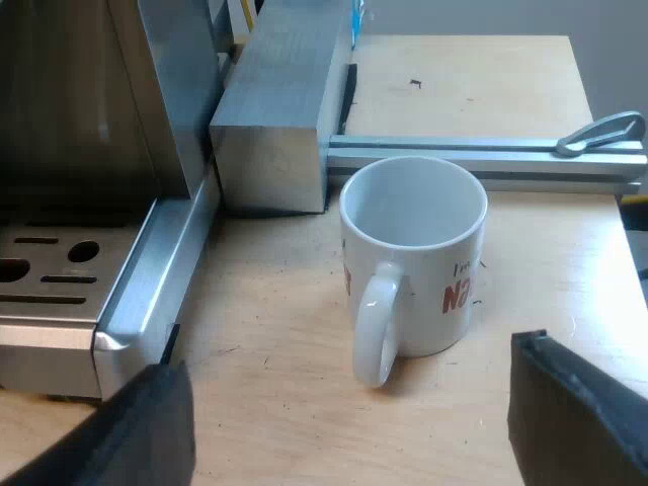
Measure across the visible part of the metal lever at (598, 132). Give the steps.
Physical size ≈ 2.0 cm
Opposite edges: (596, 120), (601, 146)
Size in pixels = √((601 − 596)² + (146 − 120)²) = 26 px
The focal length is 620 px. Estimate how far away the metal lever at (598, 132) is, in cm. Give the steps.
Depth = focal length × physical size / size in pixels = 620 × 2.0 / 26 = 47.7 cm
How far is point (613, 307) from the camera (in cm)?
39.9
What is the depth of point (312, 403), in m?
0.360
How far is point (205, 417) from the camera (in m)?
0.357
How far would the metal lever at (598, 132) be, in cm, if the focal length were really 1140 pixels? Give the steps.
Depth = focal length × physical size / size in pixels = 1140 × 2.0 / 26 = 87.7 cm
